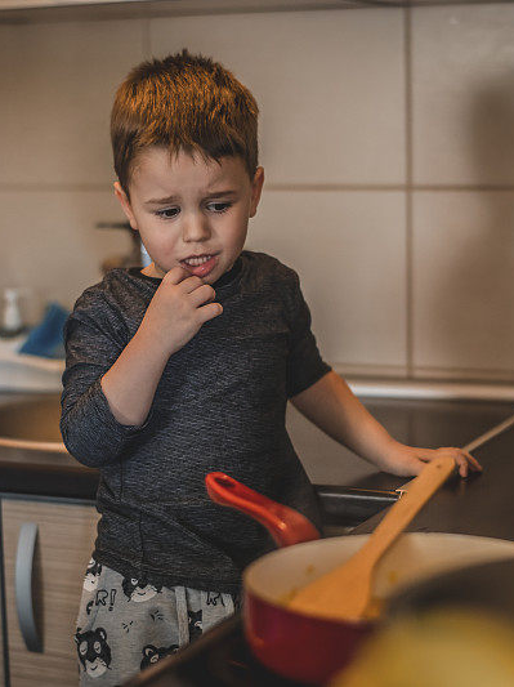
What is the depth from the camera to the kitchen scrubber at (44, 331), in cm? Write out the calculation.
Edge pixels: (51, 302), (41, 358)
Real span parallel to the image plane ~ 9.5 cm
Span in pixels = sqrt((51 - 41)**2 + (358 - 302)**2) = 57 px
Focal length ~ 1120 px
Depth = focal length * real span / span in pixels = 1120 * 9.5 / 57 = 186.7 cm
